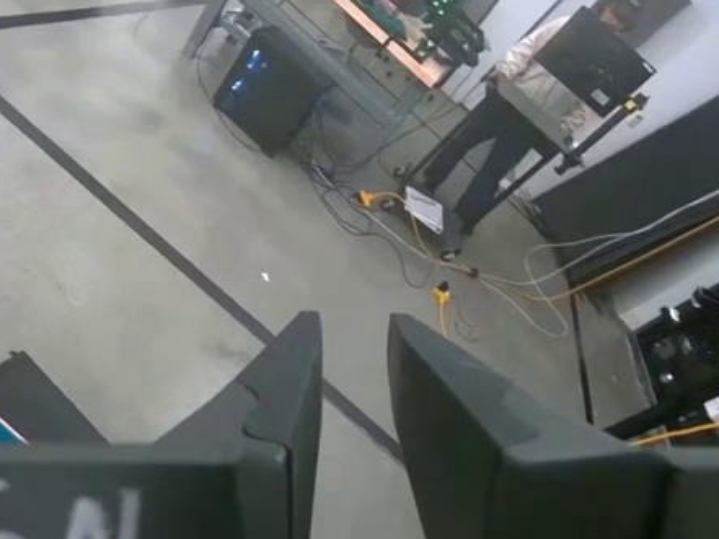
(1) Is the spot at pixel (157, 109) nearer to the camera than the spot at pixel (4, 184), or the other way round?
Solution: The spot at pixel (4, 184) is in front.
(2) Camera distance of the spot at pixel (708, 8), in metres?
Solution: About 4.1 m.
(3) Is the spot at pixel (126, 145) or the spot at pixel (532, 87) the nearer one?
Solution: Closer: the spot at pixel (126, 145)
(4) Judge whether the spot at pixel (413, 192) lies more than 4.8 m away from the camera. Return a boolean.
Solution: false
(5) Estimate how far from the lens the spot at pixel (349, 95) is. Measure in metres.
Solution: About 2.8 m from the camera.
(6) Estimate how far the spot at pixel (157, 109) lies from the spot at pixel (708, 8) in the physical scene. Measure in metres.
Solution: Roughly 4.0 m in a straight line.
(7) Can you measure the spot at pixel (349, 95) to the spot at pixel (4, 184), in metres?
Solution: About 1.8 m apart.
